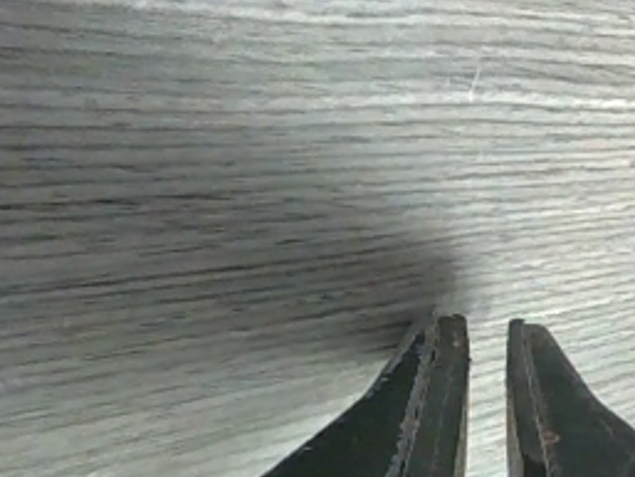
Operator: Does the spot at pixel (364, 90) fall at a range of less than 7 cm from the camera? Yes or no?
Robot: no
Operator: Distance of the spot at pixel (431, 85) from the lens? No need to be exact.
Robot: Its depth is about 13 cm.
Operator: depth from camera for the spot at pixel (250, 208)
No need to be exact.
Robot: That's 12 cm.
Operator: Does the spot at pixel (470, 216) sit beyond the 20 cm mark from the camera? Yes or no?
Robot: no
